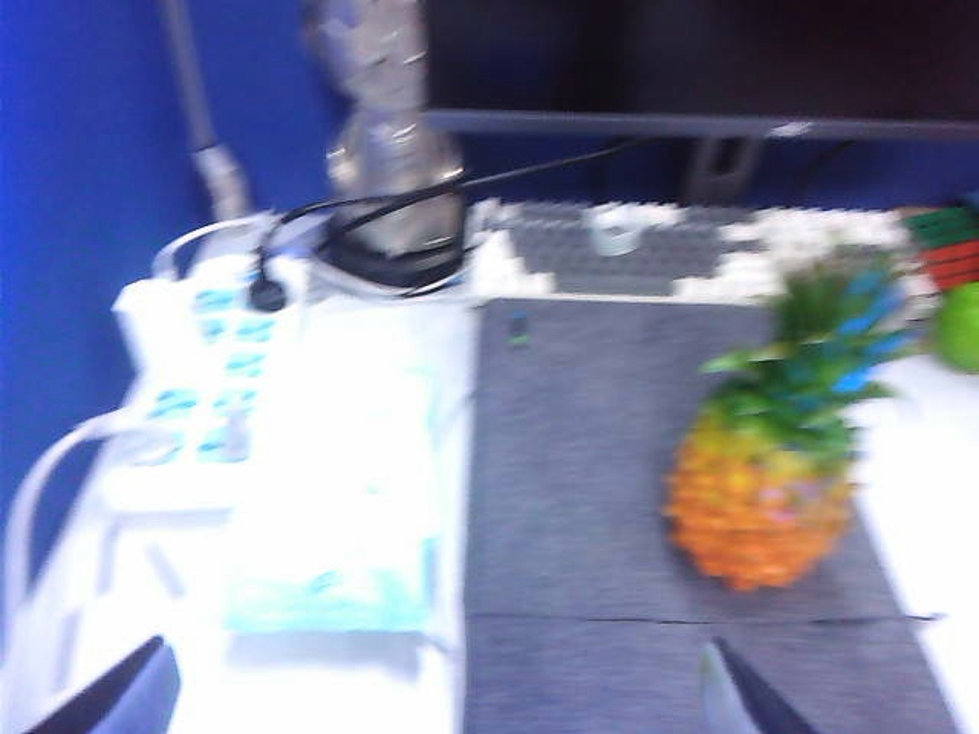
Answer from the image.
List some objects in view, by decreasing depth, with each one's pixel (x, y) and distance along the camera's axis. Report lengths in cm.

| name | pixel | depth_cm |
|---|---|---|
| white cable | [164, 266] | 61.5 |
| black cable | [266, 294] | 58.7 |
| clear plastic bottle | [374, 49] | 55.3 |
| black monitor | [757, 69] | 55.1 |
| white power strip | [210, 366] | 53.4 |
| white cable | [26, 497] | 41.4 |
| gray mat | [582, 612] | 41.1 |
| orange toy pineapple | [761, 487] | 37.9 |

